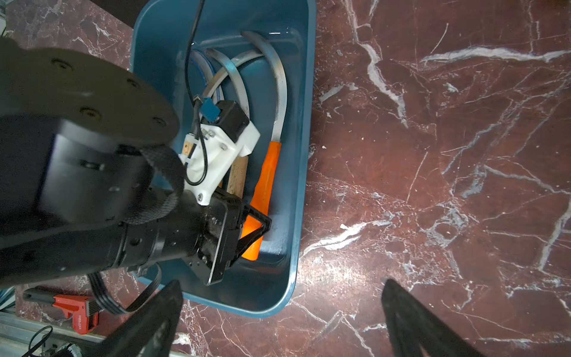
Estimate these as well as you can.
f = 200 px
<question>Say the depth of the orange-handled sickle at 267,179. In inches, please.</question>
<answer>The camera is 10.3 inches from the orange-handled sickle at 267,179.</answer>
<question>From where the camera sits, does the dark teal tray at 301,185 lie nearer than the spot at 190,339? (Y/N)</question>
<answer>Y</answer>
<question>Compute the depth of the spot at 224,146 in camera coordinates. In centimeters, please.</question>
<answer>Its depth is about 18.8 centimeters.</answer>
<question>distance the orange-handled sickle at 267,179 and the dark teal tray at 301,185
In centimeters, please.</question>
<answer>Around 6.9 centimeters, point to point.</answer>
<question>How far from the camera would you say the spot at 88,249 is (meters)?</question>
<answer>It's about 0.118 meters away.</answer>
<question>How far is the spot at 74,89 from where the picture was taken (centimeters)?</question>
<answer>Close to 8.1 centimeters.</answer>
